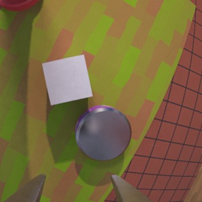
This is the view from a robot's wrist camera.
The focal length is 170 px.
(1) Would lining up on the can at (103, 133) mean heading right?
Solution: Yes.
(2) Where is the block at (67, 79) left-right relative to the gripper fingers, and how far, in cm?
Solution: 1.3 left
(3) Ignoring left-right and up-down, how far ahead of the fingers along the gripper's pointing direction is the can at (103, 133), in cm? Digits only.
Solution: 7.9
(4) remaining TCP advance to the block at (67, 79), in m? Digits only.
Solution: 0.061
